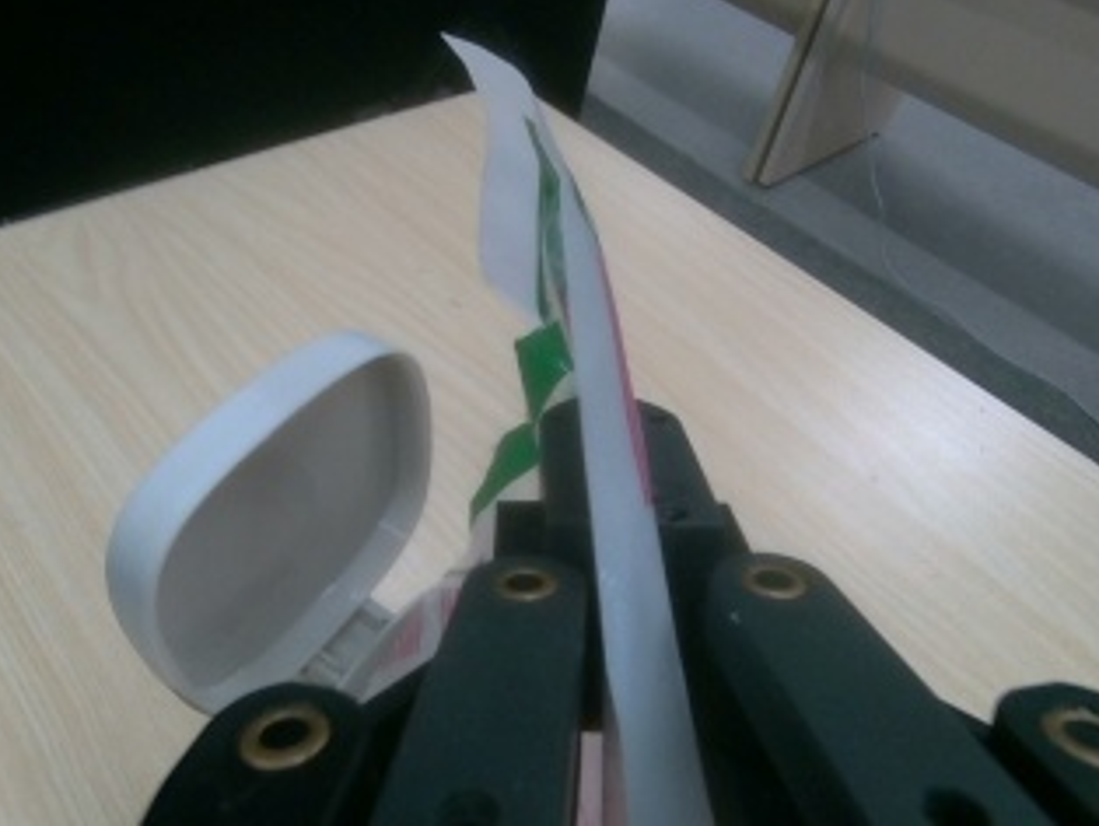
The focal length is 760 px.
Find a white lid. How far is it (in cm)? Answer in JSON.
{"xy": [267, 519], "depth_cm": 14.5}
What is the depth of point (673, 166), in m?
1.791
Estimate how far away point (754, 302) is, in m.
0.449
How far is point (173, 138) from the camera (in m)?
0.736
